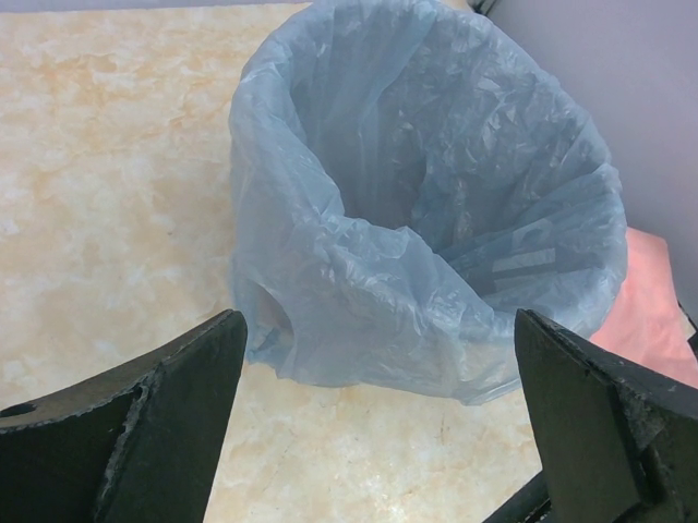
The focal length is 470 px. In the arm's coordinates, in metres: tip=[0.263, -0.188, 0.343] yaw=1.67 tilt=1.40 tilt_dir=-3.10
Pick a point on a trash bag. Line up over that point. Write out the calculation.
Trash bag: at (426, 187)
Where the gripper would land: (242, 455)
Gap right in the image ≈ 0.119 m
Gap up in the image ≈ 0.223 m
Image right, in the arm's axes = (cos(yaw), sin(yaw)) = (cos(1.67), sin(1.67)) = (-0.099, 0.995)
Image up, in the arm's axes = (-sin(yaw), cos(yaw)) = (-0.995, -0.099)
Move = gap right × image right + gap up × image up = 0.119 × (-0.099, 0.995) + 0.223 × (-0.995, -0.099) = (-0.234, 0.096) m
Target = tip + move = (0.263, -0.188) + (-0.234, 0.096) = (0.029, -0.092) m
Length of the move = √((-0.234)² + 0.096²) = 0.253 m
Already lined up (within 0.02 m)? 0.253 ≥ 0.02, so no
